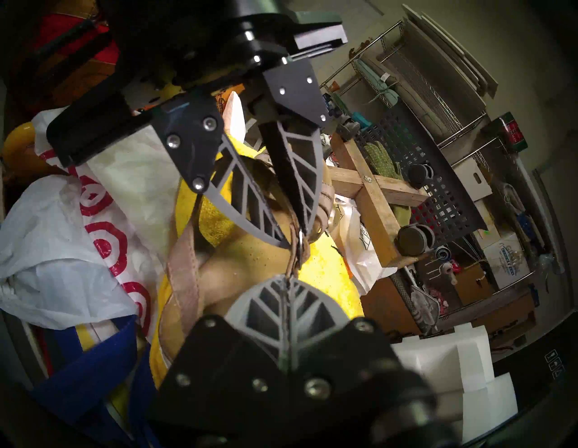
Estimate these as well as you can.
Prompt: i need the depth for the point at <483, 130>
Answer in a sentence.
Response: It's 1.715 m away.

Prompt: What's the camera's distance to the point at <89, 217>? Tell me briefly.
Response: About 0.132 m from the camera.

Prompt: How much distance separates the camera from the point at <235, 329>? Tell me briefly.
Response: Depth: 0.071 m.

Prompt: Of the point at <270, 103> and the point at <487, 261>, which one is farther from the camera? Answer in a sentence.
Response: My answer is the point at <487, 261>.

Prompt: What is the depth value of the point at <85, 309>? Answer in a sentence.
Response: It's about 0.110 m away.

